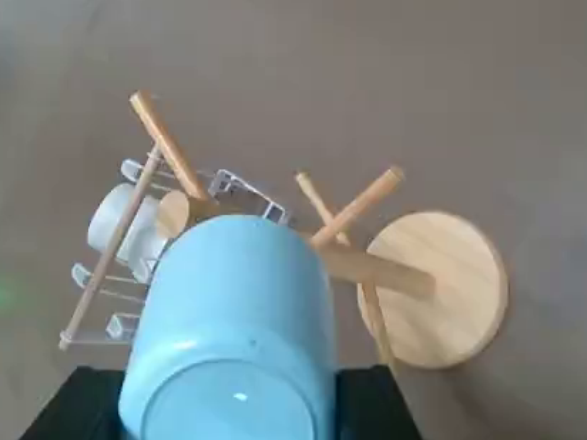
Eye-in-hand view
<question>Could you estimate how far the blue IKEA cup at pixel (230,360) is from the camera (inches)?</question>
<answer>~4.6 inches</answer>
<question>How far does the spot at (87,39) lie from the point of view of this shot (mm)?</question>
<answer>~1013 millimeters</answer>
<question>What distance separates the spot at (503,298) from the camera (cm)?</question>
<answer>~50.1 centimeters</answer>
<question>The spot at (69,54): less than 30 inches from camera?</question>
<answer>nope</answer>
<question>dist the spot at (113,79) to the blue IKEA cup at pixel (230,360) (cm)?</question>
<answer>~91.5 centimeters</answer>
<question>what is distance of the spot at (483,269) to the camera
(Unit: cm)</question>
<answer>~51.2 centimeters</answer>
